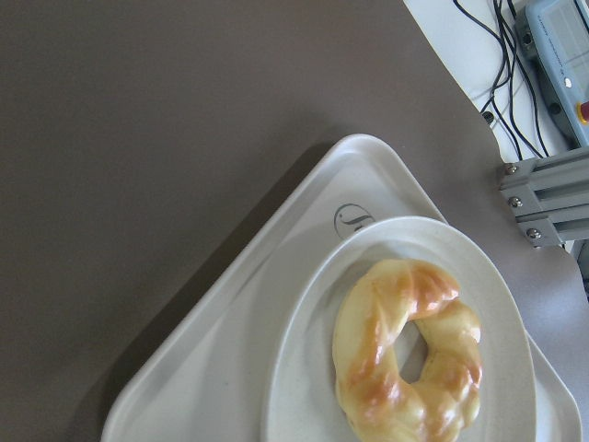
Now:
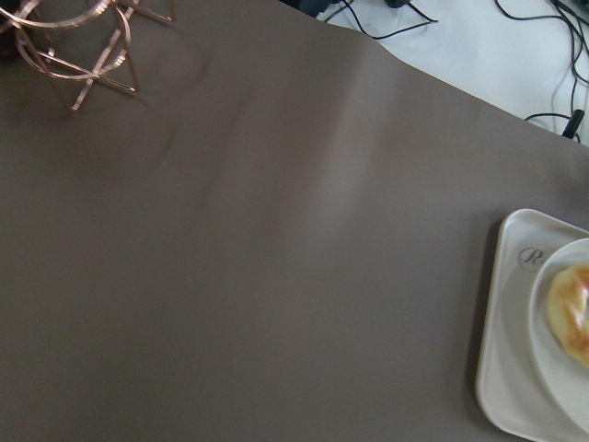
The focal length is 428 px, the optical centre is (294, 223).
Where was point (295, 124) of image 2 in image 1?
out of view
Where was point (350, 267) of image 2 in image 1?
[164, 149]
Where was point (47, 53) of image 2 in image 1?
out of view
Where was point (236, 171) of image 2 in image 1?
out of view
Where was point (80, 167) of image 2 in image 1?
out of view
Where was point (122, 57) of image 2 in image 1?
out of view
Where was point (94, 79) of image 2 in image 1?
out of view
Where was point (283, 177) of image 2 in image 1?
out of view
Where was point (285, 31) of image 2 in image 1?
out of view
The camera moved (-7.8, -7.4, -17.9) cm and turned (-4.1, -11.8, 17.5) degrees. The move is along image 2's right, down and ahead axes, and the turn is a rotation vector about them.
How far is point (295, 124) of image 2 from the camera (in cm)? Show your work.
Match in image 1: out of view, so can't triangulate
Depth by eye ≈ 39.9 cm
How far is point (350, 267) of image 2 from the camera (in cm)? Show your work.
Match in image 1: (164, 149)
Lens distortion: small
Corrected for the turn = (164, 149) rotated by (4.1, 11.8, -17.5) degrees = (234, 150)
Disparity in y = 150 - 267 = -117 px
Pixels from centre = 150 - 223 = -73 px
Depth = (focal length · move down - pixels from centre · move ahead) / disparity = (428 · (-7.4) - (-73) · (-17.9)) / (-117) = (-3167.2 - 1306.7) / (-117) = -4473.9 / (-117) = 38.2 cm
